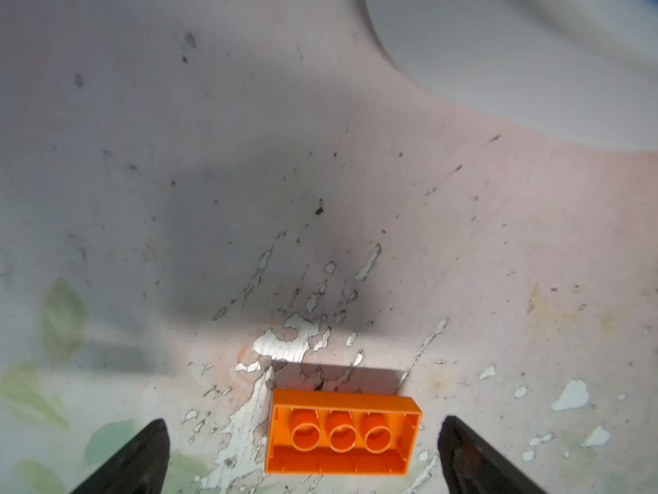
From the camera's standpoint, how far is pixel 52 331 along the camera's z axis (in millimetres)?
90

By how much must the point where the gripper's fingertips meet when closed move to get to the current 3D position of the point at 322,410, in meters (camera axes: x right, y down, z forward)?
(0.007, 0.004, 0.017)

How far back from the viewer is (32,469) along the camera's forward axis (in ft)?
0.314

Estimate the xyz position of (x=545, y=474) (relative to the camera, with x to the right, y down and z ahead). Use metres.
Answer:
(0.121, 0.119, 0.160)

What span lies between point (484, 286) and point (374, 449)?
3.21 inches

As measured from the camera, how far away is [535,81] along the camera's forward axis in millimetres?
111

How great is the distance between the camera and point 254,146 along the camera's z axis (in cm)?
9.7

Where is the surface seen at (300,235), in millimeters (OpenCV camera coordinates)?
(-11, -4, 105)

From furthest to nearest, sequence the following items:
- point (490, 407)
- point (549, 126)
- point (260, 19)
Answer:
point (490, 407) → point (549, 126) → point (260, 19)

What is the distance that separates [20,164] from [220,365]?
0.092 metres

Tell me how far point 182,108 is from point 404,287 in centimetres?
10.3

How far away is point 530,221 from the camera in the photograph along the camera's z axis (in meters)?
0.125

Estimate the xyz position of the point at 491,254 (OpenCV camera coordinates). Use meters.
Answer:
(0.068, 0.003, 0.124)

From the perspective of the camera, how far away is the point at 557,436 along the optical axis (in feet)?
0.509

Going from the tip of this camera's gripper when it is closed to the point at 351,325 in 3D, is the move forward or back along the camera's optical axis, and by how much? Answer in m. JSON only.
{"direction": "forward", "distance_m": 0.026}

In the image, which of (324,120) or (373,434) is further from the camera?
(373,434)

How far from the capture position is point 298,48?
0.095 meters

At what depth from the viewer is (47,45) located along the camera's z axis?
0.262 feet

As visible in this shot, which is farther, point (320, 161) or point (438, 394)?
point (438, 394)

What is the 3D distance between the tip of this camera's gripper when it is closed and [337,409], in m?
0.023

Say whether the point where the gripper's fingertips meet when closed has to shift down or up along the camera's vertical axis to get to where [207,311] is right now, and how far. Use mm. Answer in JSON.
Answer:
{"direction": "up", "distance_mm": 34}

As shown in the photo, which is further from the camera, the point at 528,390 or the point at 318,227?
the point at 528,390

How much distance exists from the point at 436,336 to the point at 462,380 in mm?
28

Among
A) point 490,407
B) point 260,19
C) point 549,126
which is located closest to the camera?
point 260,19

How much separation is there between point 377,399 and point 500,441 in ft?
0.267

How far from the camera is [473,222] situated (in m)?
0.120

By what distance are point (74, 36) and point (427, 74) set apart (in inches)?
4.43
